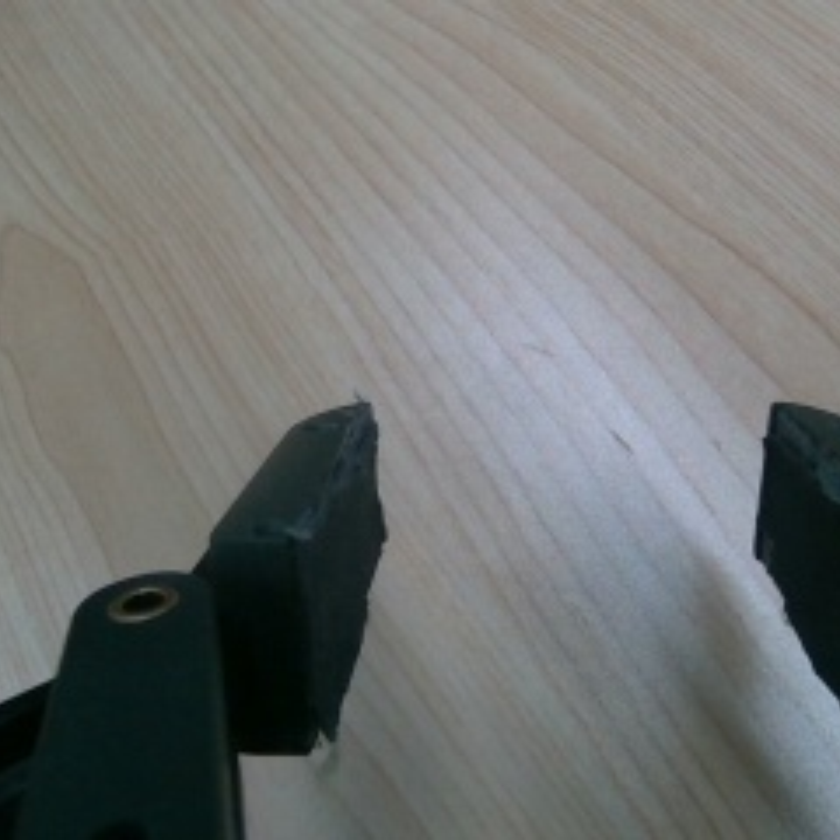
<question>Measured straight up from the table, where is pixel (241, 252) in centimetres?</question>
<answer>0.0</answer>
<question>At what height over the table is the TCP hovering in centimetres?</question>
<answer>2.7</answer>
